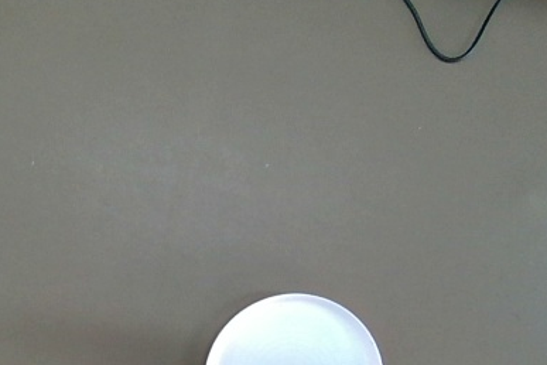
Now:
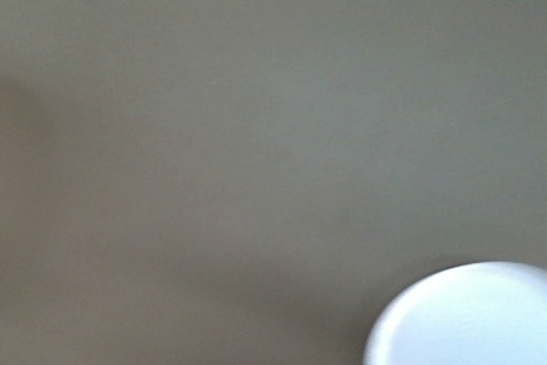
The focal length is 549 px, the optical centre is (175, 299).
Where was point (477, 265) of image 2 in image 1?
[274, 298]
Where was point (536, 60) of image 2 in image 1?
[286, 132]
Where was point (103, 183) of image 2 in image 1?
out of view
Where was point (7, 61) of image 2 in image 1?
out of view
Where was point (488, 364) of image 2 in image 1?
out of view
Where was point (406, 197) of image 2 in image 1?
[209, 249]
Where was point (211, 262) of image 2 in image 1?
[49, 328]
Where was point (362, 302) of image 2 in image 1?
[189, 343]
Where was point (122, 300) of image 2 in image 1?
out of view
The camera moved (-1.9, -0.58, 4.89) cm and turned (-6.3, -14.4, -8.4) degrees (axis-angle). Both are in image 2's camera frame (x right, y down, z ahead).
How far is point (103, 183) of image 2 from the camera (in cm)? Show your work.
Same point in image 1: out of view, so can't triangulate
Depth ≈ 56.2 cm
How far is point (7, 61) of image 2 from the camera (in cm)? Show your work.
Same point in image 1: out of view, so can't triangulate
Depth ≈ 56.7 cm
